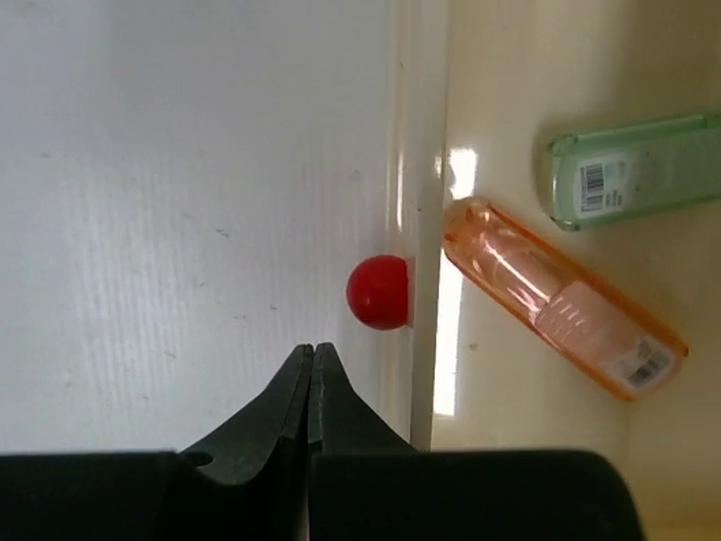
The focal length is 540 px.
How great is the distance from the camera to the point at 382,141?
162 mm

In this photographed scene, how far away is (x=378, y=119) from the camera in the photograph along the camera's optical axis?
16.0 centimetres

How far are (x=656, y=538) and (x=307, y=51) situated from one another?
0.678 ft

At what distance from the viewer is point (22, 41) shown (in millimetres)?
150

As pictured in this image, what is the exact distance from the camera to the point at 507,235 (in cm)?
16.9

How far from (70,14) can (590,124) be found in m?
0.15

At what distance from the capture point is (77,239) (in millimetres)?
169

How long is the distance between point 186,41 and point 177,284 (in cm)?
7.4

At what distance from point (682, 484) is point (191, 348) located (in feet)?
0.62

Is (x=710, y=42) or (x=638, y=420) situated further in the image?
(x=638, y=420)

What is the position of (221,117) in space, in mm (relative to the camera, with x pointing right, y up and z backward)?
(-41, 45, -159)

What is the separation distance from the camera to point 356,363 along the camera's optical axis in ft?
0.61

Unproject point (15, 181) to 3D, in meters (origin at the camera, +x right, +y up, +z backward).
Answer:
(-0.108, 0.028, -0.163)

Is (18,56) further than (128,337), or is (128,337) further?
(128,337)

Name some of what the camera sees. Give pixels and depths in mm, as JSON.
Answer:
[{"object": "orange tube", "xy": [564, 304], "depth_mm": 175}, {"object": "green tube", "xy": [660, 166], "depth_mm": 164}, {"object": "open drawer", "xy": [537, 66], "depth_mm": 157}]

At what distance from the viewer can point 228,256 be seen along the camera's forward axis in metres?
0.17

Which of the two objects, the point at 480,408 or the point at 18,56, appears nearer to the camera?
the point at 18,56

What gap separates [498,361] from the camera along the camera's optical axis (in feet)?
0.61
